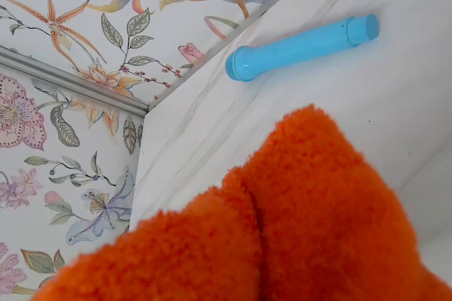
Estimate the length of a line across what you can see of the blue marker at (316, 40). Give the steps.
True span: about 21.4 cm
Opposite edges: (226, 70), (377, 20)
Span in pixels = sqrt((377 - 226)^2 + (70 - 20)^2) = 159 px
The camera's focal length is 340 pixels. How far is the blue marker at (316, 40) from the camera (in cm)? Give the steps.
Depth = focal length * true span / span in pixels = 340 * 21.4 / 159 = 45.8 cm
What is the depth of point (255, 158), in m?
0.085
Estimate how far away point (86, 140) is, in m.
0.907
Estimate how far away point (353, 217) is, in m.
0.075
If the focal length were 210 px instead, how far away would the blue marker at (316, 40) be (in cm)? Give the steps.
Depth = focal length * true span / span in pixels = 210 * 21.4 / 159 = 28.3 cm
